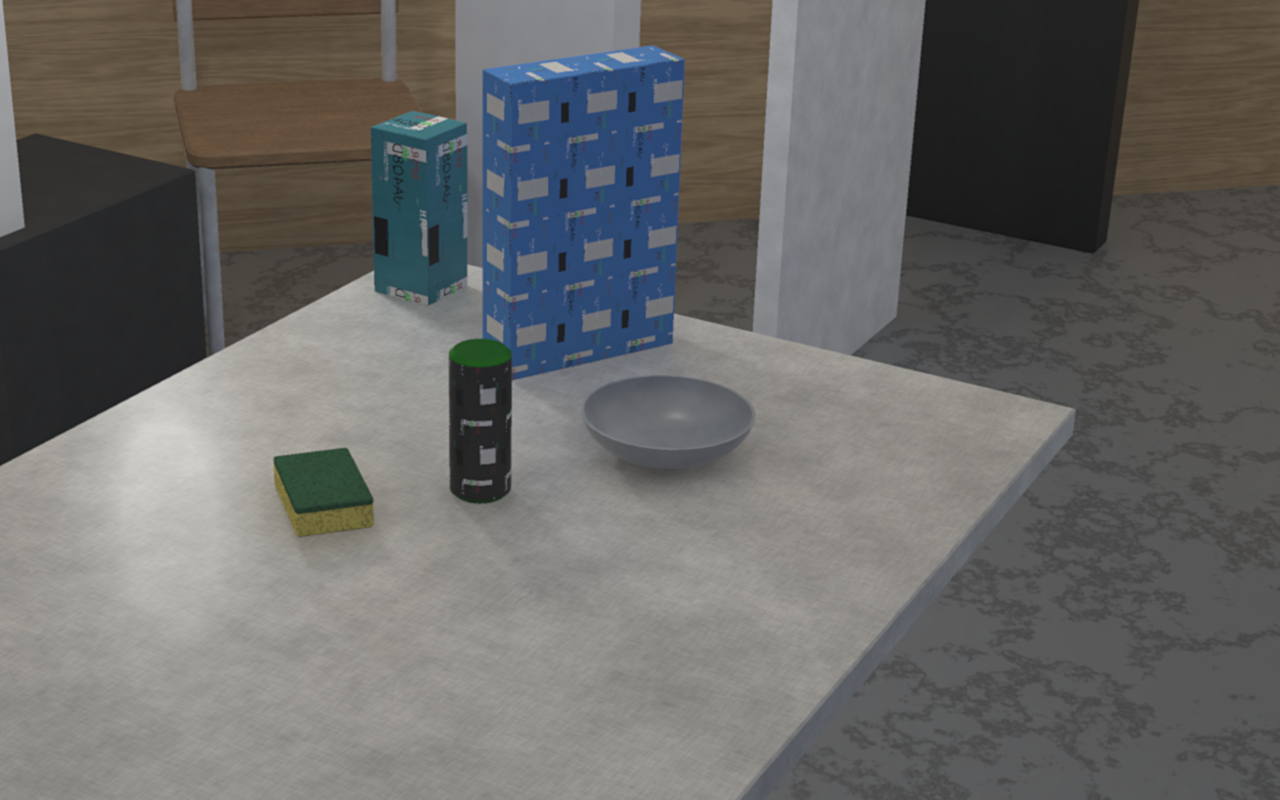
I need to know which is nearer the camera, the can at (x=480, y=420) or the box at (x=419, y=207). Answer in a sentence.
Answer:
The can is the nearer one.
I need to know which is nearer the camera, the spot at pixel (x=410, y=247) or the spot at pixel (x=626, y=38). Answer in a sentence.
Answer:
The spot at pixel (x=410, y=247) is the nearer one.
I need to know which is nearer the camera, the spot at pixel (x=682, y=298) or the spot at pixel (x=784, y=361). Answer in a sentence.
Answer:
The spot at pixel (x=784, y=361) is the nearer one.
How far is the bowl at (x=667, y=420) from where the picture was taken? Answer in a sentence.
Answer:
It's 1.90 m away.
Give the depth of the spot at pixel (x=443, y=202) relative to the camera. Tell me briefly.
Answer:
2.13 m from the camera.
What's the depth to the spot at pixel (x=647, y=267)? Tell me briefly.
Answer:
2.03 m from the camera.
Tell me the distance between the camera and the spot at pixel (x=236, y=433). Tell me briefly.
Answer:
1.87 m.
